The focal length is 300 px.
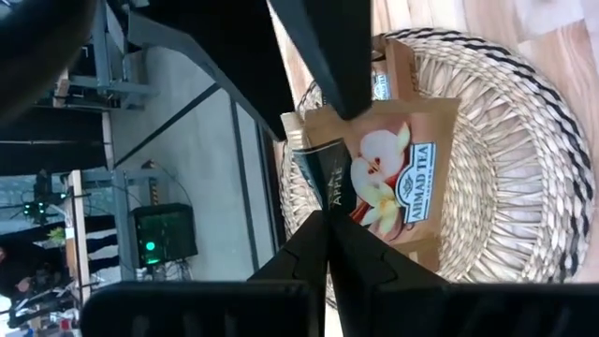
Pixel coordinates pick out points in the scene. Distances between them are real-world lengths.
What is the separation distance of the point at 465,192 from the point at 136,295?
322 mm

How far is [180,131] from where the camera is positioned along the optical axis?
9.019ft

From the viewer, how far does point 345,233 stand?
0.277 ft

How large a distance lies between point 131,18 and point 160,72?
332.0cm

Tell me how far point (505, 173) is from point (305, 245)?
0.273m

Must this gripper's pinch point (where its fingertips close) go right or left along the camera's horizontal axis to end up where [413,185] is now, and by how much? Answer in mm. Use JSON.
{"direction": "right", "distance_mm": 34}

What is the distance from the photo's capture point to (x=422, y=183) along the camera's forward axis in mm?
120

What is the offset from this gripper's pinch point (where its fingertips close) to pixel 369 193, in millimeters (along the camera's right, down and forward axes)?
(15, -11, 4)

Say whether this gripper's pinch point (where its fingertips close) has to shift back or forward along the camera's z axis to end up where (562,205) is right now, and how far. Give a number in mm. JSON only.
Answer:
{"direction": "forward", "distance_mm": 136}

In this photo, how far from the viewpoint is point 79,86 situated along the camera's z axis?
275.9cm

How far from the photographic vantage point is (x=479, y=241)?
0.293 meters

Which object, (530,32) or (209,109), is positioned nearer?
(530,32)

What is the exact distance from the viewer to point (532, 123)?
10.15 inches

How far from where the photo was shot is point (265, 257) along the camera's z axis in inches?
74.16

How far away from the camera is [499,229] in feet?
0.920

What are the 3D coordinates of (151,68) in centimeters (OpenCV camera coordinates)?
(-159.1, -108.8, 319.9)

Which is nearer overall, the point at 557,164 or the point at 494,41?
the point at 557,164

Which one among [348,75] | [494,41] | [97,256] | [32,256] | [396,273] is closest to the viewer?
[396,273]

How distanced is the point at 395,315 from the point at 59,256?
3.035 metres

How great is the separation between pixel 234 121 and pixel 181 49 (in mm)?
2024

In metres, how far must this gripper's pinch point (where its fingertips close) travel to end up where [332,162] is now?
0.023

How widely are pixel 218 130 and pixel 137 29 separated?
2206 mm

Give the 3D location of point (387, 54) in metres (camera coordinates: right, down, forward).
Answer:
(0.087, -0.116, 0.302)

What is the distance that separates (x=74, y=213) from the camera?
7.584 ft

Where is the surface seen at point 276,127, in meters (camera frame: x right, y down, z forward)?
(-0.010, -0.018, 0.125)

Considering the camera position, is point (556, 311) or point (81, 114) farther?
point (81, 114)

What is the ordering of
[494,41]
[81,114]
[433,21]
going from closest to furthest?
1. [494,41]
2. [433,21]
3. [81,114]
